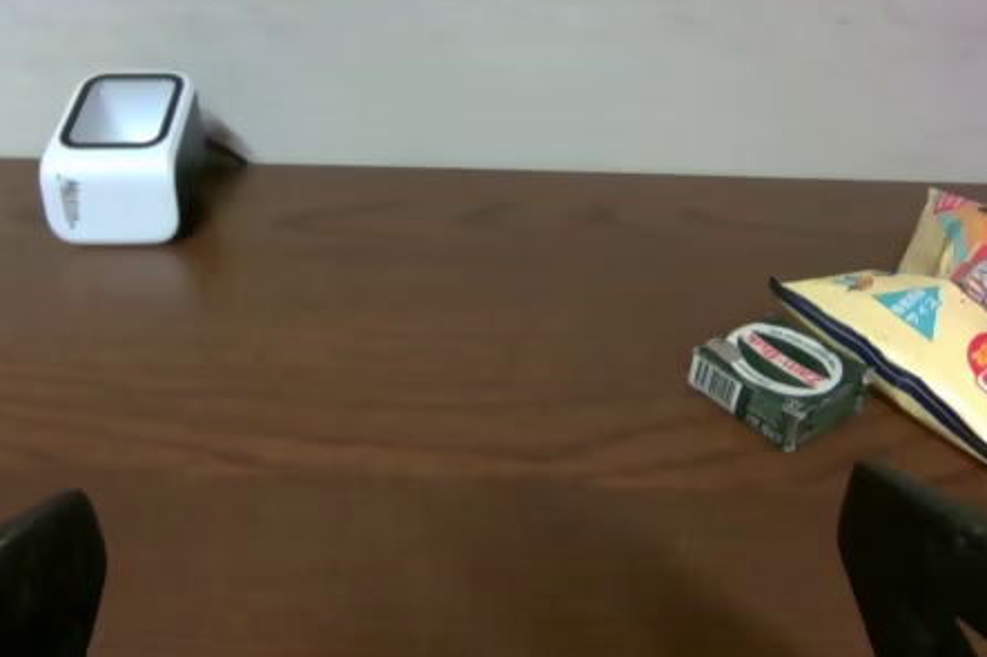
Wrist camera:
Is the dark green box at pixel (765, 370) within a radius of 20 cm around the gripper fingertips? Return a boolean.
false
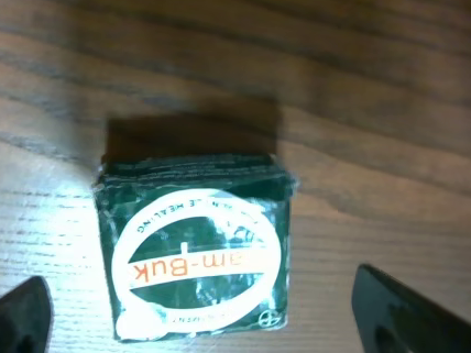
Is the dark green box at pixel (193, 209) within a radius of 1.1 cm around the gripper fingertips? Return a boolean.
false
